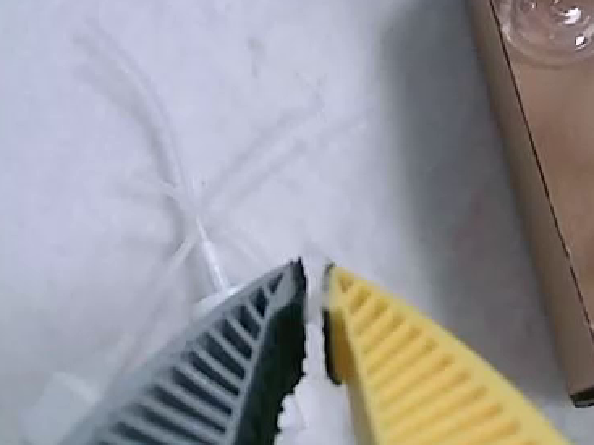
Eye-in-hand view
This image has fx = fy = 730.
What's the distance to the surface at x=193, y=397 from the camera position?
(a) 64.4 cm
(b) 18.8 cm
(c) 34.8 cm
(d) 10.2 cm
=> d
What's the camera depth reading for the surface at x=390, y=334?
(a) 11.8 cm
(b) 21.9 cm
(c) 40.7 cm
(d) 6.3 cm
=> a
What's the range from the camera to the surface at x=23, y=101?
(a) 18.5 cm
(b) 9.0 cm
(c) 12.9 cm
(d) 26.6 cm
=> d
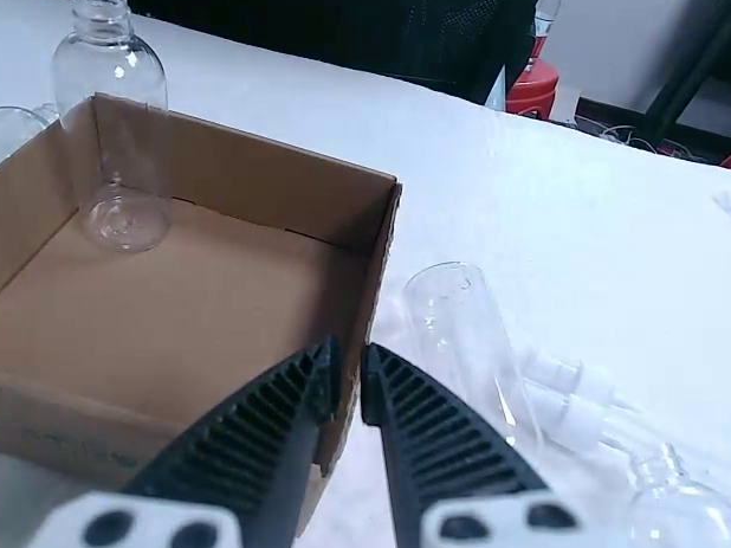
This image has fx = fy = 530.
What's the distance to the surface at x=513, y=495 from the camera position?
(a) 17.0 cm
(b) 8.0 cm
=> b
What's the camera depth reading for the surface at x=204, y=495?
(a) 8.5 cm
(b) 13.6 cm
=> a
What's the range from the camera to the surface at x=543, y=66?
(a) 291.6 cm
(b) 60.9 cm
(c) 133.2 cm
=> c
